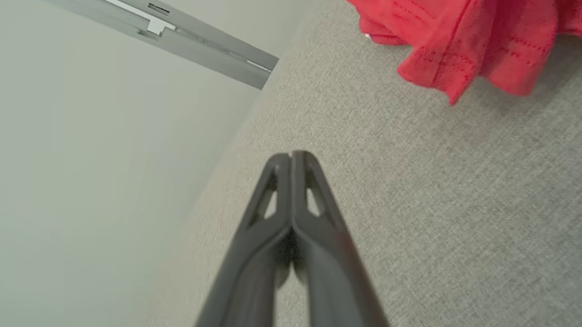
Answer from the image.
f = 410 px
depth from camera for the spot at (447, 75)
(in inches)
6.0 in or so.
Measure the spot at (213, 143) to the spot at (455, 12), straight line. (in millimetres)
684 mm
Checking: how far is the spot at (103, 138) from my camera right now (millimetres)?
734 mm from the camera.
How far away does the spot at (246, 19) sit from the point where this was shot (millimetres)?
Close to 660 mm.
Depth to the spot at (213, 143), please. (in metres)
It's roughly 0.789 m from the lens.
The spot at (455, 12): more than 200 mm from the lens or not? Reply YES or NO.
NO
